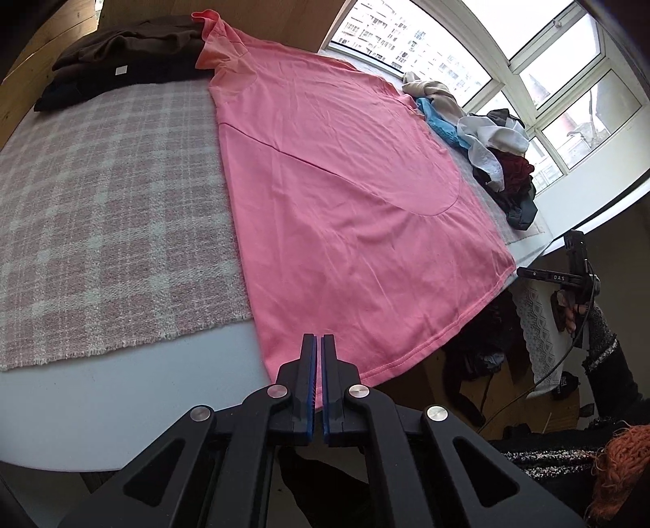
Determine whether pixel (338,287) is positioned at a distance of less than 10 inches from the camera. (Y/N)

Y

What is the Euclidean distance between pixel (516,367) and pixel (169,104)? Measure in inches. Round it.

about 77 inches

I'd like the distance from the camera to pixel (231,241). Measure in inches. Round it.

about 6 inches

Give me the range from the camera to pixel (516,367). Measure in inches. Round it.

about 47 inches

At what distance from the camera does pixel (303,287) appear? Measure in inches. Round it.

about 7 inches

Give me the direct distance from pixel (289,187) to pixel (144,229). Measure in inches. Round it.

about 5 inches

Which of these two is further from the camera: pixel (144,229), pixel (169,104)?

pixel (169,104)

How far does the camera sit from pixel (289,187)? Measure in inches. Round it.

about 8 inches

